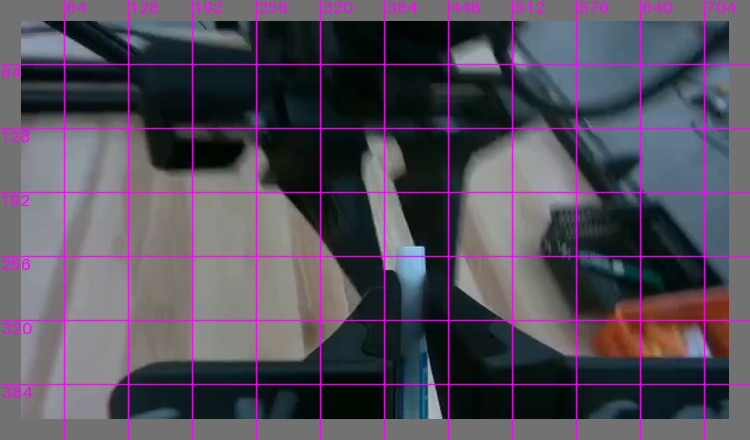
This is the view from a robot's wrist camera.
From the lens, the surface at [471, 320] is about 7.3cm away.
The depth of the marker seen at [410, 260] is 10.3cm.
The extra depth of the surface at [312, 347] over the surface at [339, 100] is 15.7cm.
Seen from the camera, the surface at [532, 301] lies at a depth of 36.3cm.
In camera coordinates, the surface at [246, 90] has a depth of 11.3cm.
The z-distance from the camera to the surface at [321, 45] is 14.1cm.
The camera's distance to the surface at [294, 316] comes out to 31.0cm.
